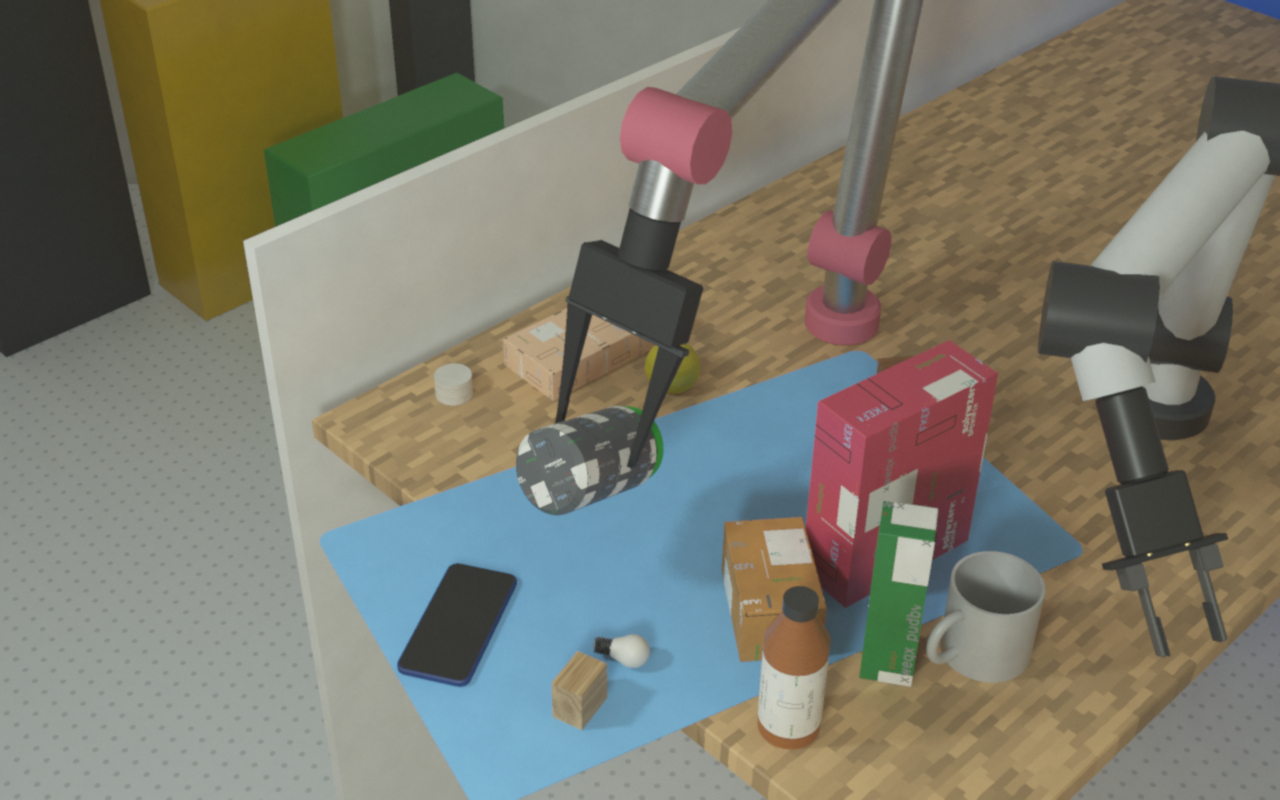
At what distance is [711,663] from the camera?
1505 millimetres

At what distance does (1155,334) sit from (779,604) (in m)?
0.54

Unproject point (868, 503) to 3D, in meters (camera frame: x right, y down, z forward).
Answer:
(0.210, 0.095, 1.489)

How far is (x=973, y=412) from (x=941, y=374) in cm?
5.0

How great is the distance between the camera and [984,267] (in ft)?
6.68

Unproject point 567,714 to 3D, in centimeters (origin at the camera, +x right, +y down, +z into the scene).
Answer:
(-6.4, 27.9, 143.9)

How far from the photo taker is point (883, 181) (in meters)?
1.81

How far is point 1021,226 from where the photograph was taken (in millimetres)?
2114

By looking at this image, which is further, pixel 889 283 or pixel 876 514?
pixel 889 283

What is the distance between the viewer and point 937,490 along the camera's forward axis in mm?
1551

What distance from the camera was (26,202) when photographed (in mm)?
3310

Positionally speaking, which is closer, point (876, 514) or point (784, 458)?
point (876, 514)

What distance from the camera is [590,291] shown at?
147.0 centimetres

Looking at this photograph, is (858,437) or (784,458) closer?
(858,437)

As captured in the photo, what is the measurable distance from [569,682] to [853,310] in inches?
26.05

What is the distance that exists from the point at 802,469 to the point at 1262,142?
0.56m

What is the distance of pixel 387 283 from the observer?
1.84 metres
